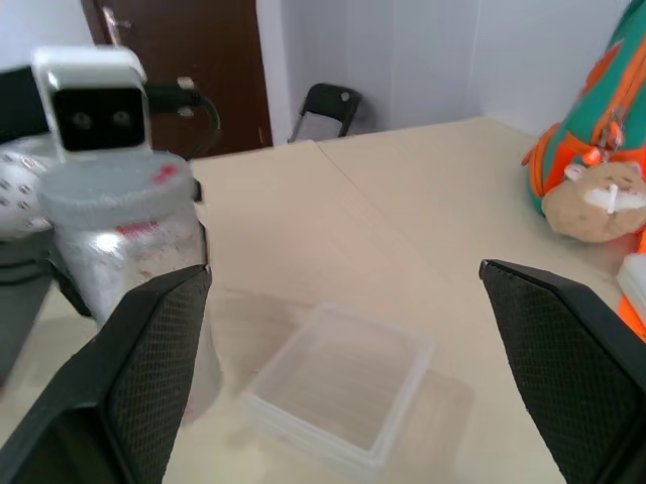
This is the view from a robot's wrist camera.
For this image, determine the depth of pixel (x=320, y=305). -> 37.6 cm
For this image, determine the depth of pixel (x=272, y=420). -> 27.5 cm
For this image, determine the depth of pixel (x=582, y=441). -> 6.5 cm
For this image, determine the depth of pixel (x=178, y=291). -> 8.0 cm
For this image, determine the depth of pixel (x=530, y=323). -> 8.1 cm
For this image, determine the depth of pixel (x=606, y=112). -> 40.0 cm
